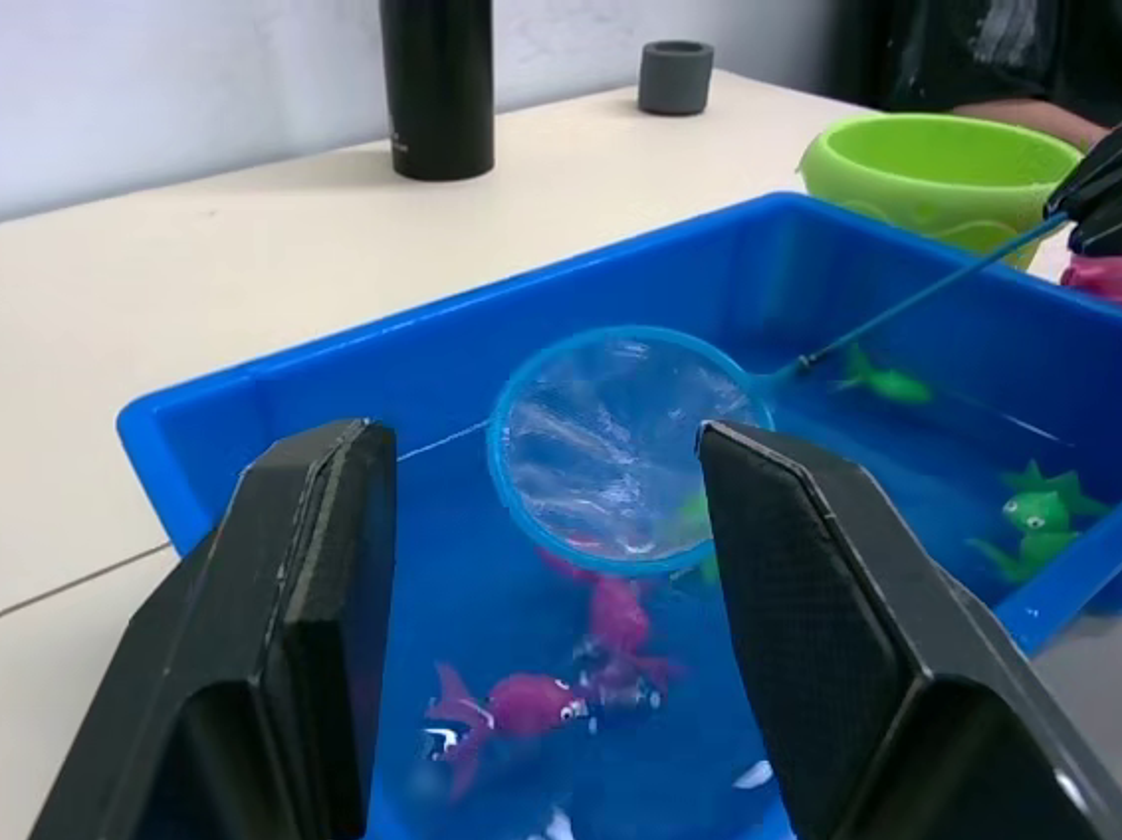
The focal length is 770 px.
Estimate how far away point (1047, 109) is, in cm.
81.9
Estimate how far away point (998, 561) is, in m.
0.240
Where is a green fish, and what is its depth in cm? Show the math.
Location: (898, 387)
Edges: (846, 365), (930, 389)
Size in the image = √((930 - 846)² + (389 - 365)²) = 87 px
Physical size ≈ 3.5 cm
Depth = focal length × physical size / size in the image = 770 × 3.5 / 87 = 31.0 cm
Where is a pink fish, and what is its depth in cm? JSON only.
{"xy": [530, 704], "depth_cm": 19.8}
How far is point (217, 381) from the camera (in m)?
0.229
